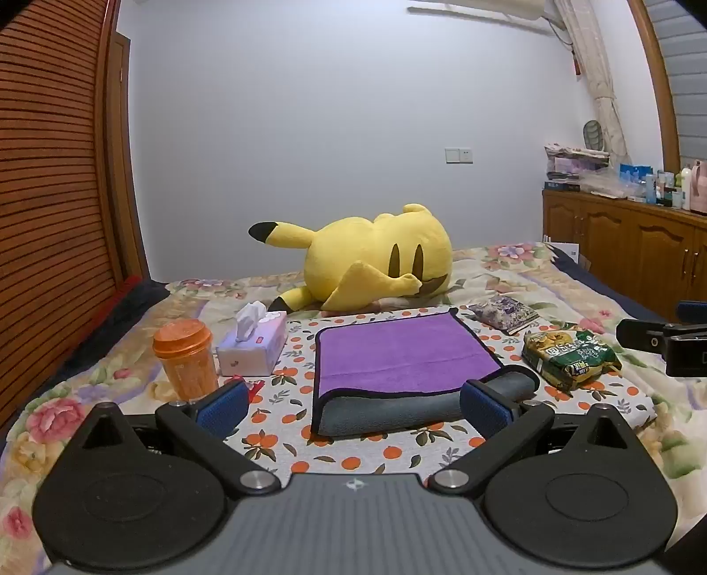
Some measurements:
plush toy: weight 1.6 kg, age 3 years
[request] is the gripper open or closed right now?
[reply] the gripper is open, with a wide gap between its two fingers.
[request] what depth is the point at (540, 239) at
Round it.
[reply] 195 cm
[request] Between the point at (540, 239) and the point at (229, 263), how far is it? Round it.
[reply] 202 cm
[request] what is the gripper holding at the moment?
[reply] it isn't holding anything.
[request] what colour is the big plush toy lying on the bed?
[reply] mostly yellow
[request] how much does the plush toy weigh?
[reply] the plush toy weighs 1.6 kg.
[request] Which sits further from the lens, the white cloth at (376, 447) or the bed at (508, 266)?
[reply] The bed
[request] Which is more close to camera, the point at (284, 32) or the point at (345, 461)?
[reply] The point at (345, 461)
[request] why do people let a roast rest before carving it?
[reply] resting lets the juices settle back into the meat so it stays moist when cut.
